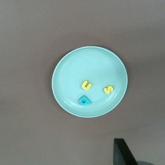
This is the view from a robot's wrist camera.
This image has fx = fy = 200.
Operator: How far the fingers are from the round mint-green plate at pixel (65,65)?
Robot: 356 millimeters
